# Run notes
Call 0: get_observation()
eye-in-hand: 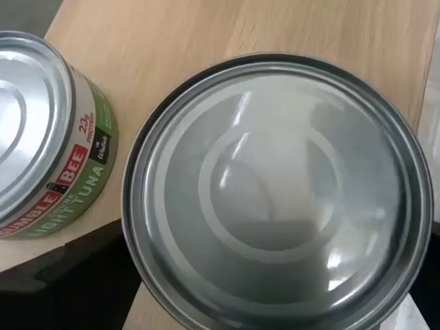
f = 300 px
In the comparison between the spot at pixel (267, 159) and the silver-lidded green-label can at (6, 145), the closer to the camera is the spot at pixel (267, 159).
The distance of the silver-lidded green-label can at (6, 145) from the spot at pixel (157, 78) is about 6.3 cm.
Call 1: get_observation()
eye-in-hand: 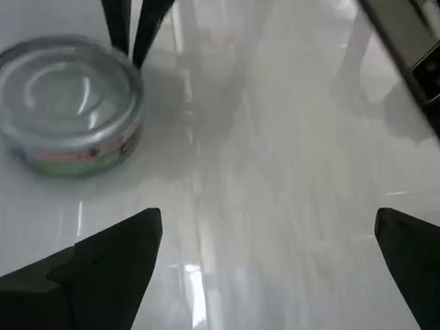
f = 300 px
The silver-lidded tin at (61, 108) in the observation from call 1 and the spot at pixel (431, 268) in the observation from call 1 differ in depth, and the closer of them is the spot at pixel (431, 268) in the observation from call 1.
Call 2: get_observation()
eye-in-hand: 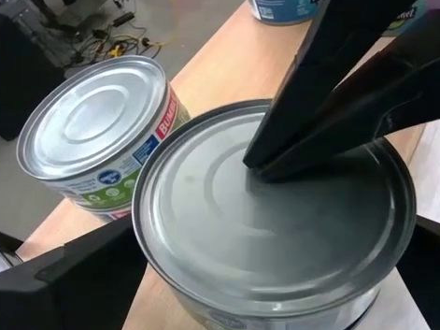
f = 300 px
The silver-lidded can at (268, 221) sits 9.0 cm from the camera.
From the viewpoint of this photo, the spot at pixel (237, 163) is 10.5 cm away.
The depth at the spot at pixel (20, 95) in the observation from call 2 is 222.3 cm.
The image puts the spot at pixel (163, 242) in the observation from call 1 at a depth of 18.0 cm.
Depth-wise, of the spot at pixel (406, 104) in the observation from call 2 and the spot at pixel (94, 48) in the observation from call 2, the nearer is the spot at pixel (406, 104) in the observation from call 2.
